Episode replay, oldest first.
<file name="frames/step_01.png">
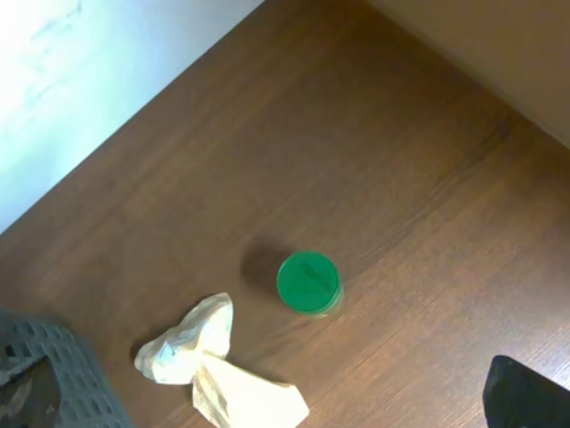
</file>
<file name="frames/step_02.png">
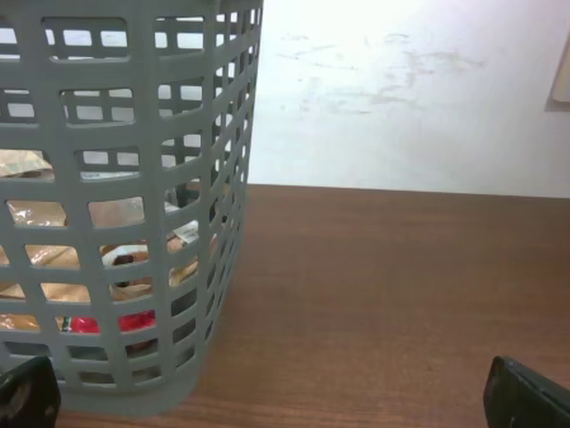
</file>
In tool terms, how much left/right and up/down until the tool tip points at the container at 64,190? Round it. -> Left: 9 cm, up: 1 cm
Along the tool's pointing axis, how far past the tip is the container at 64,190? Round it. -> Roughly 9 cm
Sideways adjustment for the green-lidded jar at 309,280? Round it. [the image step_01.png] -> Right: 3 cm
